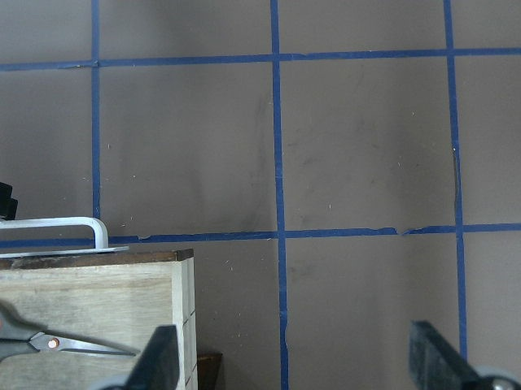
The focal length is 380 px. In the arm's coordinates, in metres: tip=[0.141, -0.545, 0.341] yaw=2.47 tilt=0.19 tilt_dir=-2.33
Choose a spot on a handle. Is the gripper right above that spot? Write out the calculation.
Handle: at (69, 221)
Going straight down, the gripper lands at: (270, 262)
Error right in the picture ≈ -0.189 m
Error up in the picture ≈ 0.056 m
Picture right, in the arm's axes = (cos(yaw), sin(yaw)) = (cos(2.47), sin(2.47)) = (-0.783, 0.622)
Picture up, in the arm's axes = (-sin(yaw), cos(yaw)) = (-0.622, -0.783)
Move = error right × picture right + error up × picture up = -0.189 × (-0.783, 0.622) + 0.056 × (-0.622, -0.783) = (0.113, -0.161) m
Goal = tip + move = (0.141, -0.545) + (0.113, -0.161) = (0.254, -0.706) m
Length of the move = √(0.113² + (-0.161)²) = 0.197 m
Lined up (within 0.02 m)? 0.197 ≥ 0.02, so no
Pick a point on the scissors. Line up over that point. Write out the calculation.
Scissors: at (20, 337)
Going straight down, the gripper lands at: (270, 262)
Error right in the picture ≈ -0.244 m
Error up in the picture ≈ -0.055 m
Picture right, in the arm's axes = (cos(yaw), sin(yaw)) = (cos(2.47), sin(2.47)) = (-0.783, 0.622)
Picture up, in the arm's axes = (-sin(yaw), cos(yaw)) = (-0.622, -0.783)
Move = error right × picture right + error up × picture up = -0.244 × (-0.783, 0.622) + (-0.055) × (-0.622, -0.783) = (0.225, -0.109) m
Goal = tip + move = (0.141, -0.545) + (0.225, -0.109) = (0.366, -0.654) m
Length of the move = √(0.225² + (-0.109)²) = 0.250 m
Lined up before moving (within 0.02 m)? 0.250 ≥ 0.02, so no
